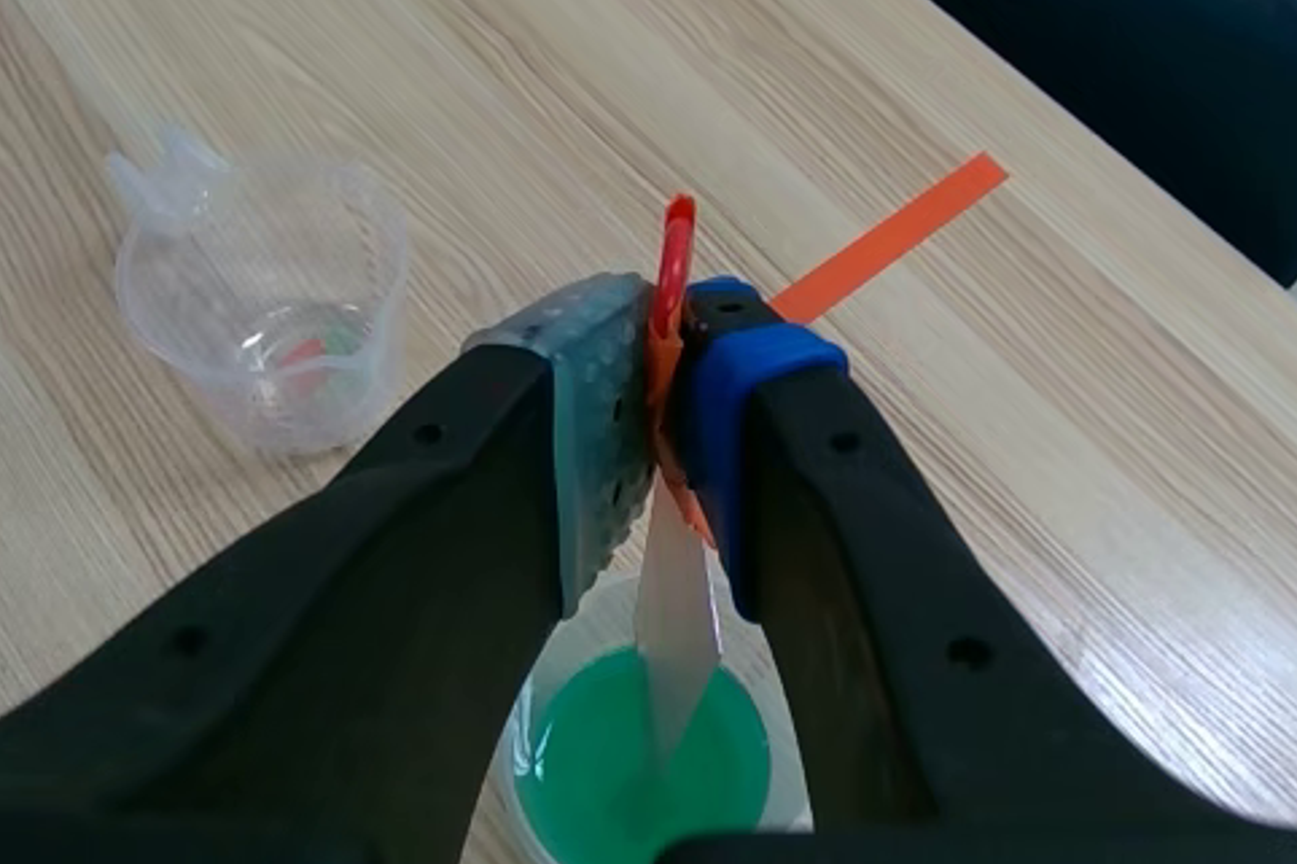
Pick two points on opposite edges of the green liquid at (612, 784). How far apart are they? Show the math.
True span ≈ 8.1 cm
Edge pixels: (537, 836), (746, 694)
Apparent span = √((746 - 537)² + (836 - 694)²) = 253 px
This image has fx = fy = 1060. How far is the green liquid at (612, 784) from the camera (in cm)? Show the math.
Depth = focal length × true span / apparent span = 1060 × 8.1 / 253 = 33.9 cm
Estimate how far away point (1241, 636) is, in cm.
43.0
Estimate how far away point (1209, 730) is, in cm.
40.7
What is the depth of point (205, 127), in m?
0.482
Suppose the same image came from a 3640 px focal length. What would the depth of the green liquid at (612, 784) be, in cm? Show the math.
Depth = focal length × true span / apparent span = 3640 × 8.1 / 253 = 116.5 cm
